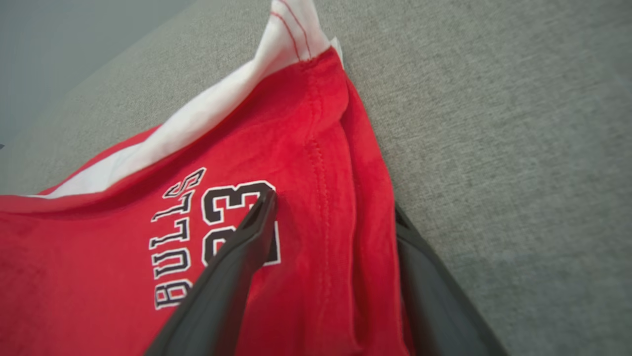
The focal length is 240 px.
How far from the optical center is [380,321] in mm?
73

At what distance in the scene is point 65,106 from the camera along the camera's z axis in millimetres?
255

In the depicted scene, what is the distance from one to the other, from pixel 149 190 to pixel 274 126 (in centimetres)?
7.1

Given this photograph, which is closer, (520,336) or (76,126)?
(520,336)

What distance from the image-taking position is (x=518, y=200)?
7.7 cm

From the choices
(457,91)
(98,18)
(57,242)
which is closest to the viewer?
(457,91)

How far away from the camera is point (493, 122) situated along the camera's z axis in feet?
0.282

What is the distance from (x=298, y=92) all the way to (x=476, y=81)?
7.1cm

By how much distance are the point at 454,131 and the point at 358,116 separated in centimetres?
3.7

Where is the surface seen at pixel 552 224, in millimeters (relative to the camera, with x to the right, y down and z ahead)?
(72, 14, 72)

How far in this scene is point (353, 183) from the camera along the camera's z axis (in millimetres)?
90

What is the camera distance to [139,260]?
10.8 cm

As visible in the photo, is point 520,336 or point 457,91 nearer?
point 520,336

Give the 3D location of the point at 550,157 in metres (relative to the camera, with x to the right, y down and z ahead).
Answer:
(0.076, -0.007, 0.077)

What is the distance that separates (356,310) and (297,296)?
0.020 meters

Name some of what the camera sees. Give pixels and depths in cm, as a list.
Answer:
- shorts [321,149]: 9.7 cm

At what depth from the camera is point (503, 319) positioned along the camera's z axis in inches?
2.76

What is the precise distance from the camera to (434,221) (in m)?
0.084
